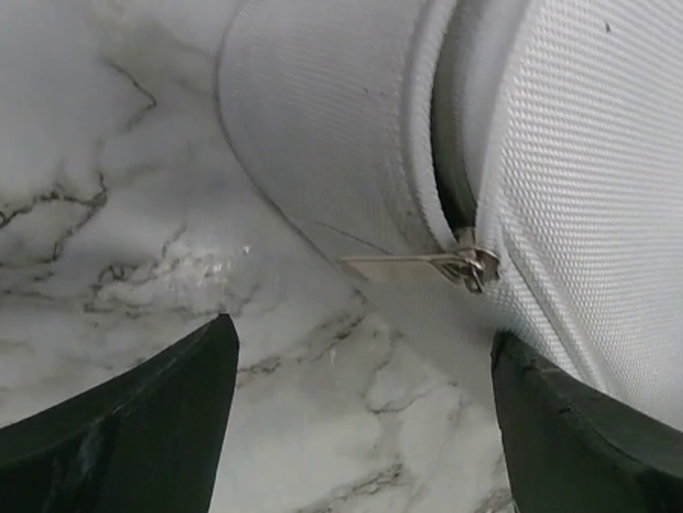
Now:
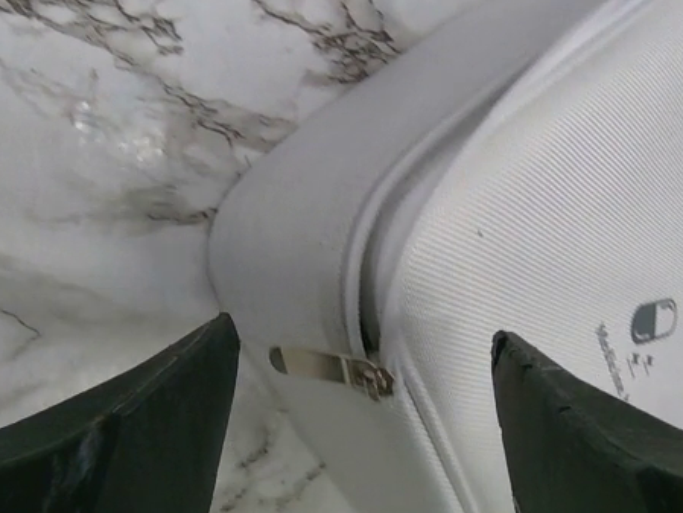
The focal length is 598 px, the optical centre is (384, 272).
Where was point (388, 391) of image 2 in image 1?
moved
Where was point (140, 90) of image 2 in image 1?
out of view
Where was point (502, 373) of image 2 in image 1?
on the gripper
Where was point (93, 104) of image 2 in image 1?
out of view
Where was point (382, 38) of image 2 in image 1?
out of view
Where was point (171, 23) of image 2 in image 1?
out of view
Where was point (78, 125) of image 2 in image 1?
out of view
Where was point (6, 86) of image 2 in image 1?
out of view
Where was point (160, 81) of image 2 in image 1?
out of view
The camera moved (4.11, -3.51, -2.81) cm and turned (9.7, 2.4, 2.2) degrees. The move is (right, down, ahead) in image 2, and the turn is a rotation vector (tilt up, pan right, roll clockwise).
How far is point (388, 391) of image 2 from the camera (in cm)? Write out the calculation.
In image 1: it moved, so can't triangulate
Depth by eye ≈ 16.1 cm
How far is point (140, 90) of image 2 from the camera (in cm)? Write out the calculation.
In image 1: out of view, so can't triangulate
Depth by eye ≈ 19.3 cm
